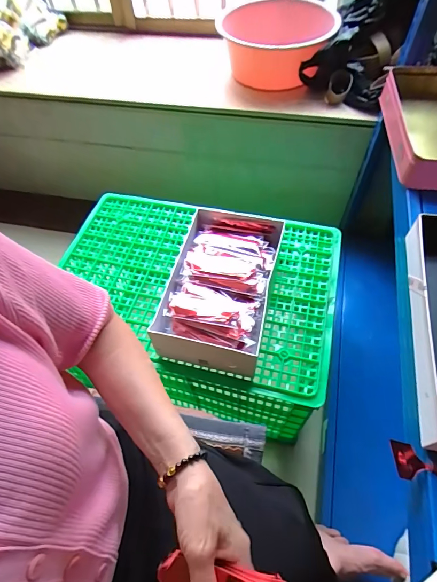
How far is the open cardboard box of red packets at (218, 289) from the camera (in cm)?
71.0
